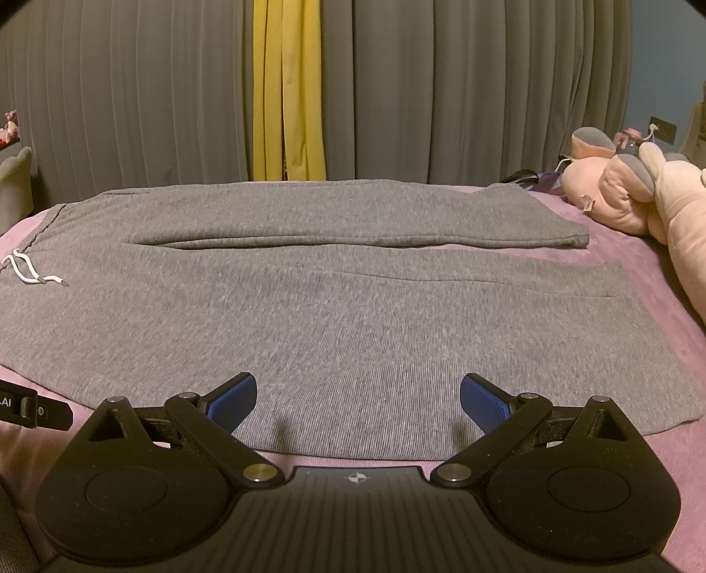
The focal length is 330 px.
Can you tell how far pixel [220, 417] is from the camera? approx. 0.096 m
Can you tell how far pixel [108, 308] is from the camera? approx. 0.251 m
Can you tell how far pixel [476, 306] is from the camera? approx. 0.287 m
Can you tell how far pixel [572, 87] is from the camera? approx. 1.009 m
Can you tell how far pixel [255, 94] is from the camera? approx. 1.008 m
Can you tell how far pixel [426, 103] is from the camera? approx. 1.080 m
